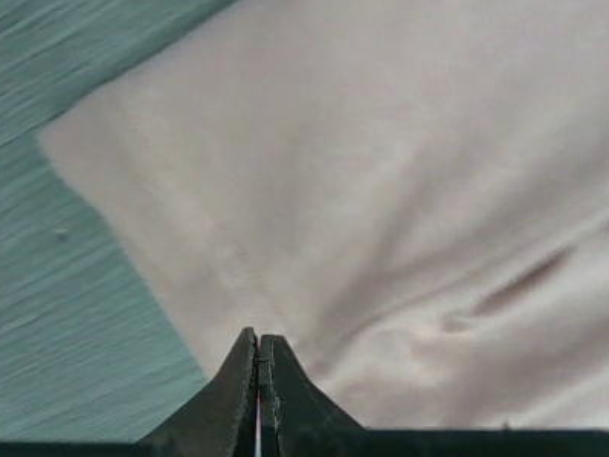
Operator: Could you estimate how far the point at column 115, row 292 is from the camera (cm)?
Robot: 19.4 cm
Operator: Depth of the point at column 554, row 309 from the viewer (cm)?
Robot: 18.0 cm
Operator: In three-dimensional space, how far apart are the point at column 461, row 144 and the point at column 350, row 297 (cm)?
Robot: 5.5 cm
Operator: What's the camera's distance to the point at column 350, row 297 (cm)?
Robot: 18.2 cm
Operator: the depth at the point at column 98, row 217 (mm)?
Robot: 185 mm
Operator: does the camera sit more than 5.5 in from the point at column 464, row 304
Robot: yes
